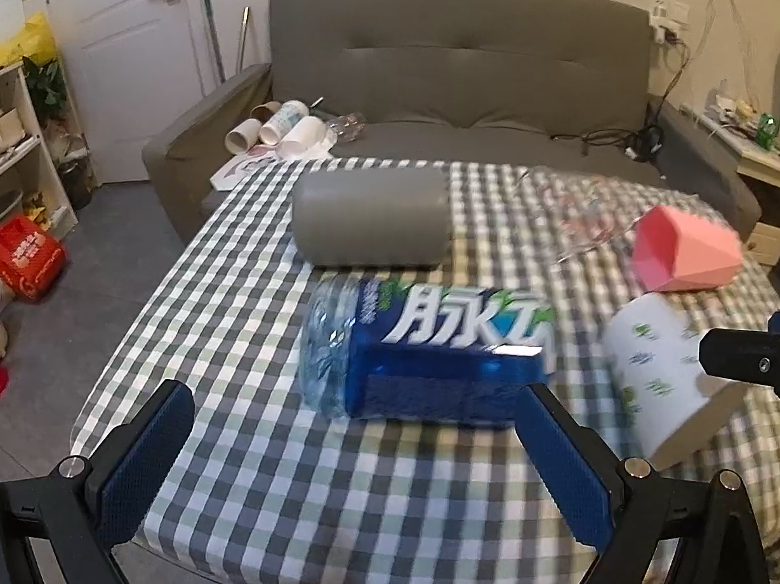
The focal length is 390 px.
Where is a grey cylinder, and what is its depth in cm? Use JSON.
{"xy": [351, 215], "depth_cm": 24.7}
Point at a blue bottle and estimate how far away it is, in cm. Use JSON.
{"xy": [400, 350], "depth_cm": 15.2}
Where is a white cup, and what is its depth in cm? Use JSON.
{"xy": [676, 404], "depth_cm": 12.2}
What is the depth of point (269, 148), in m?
0.975
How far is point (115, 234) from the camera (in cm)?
134.5
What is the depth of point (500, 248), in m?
0.294
